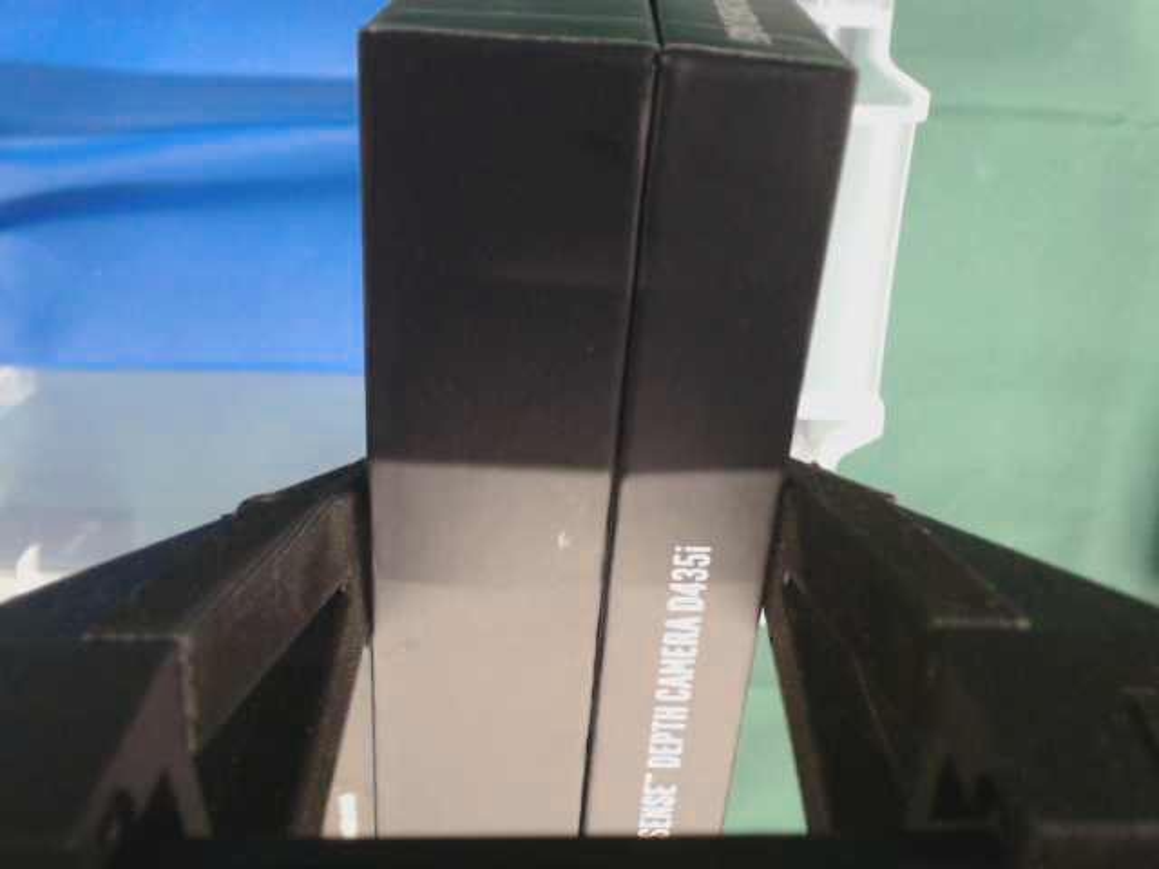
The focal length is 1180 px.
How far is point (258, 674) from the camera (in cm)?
10.5
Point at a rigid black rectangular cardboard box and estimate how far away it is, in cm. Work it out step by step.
Pixel: (598, 362)
Edge pixels: (368, 418), (794, 418)
Size in the image = 794 - 368 = 426 px
True size: about 5.1 cm
Distance = focal length * true size / size in the image = 1180 * 5.1 / 426 = 14.1 cm
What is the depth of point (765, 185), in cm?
12.5
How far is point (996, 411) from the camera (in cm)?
45.9
